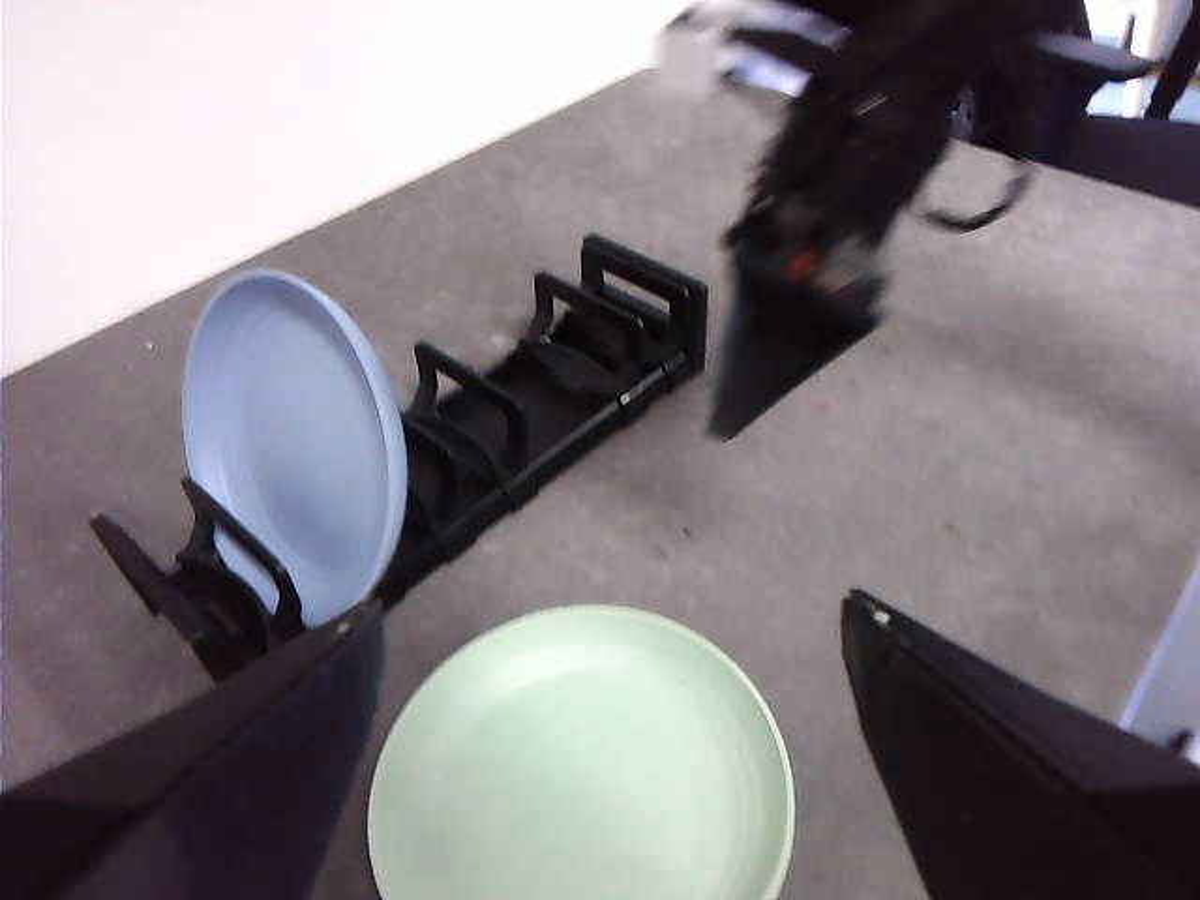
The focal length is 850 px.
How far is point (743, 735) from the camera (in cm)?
43.0
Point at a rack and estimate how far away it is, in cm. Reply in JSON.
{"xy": [450, 450], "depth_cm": 50.4}
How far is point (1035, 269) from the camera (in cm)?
74.3
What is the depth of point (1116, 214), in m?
0.802
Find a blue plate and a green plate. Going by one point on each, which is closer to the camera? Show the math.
Blue plate: at (295, 441), depth: about 49.7 cm
Green plate: at (584, 758), depth: about 43.6 cm
Compare the depths: 43.6 < 49.7
Closer: green plate
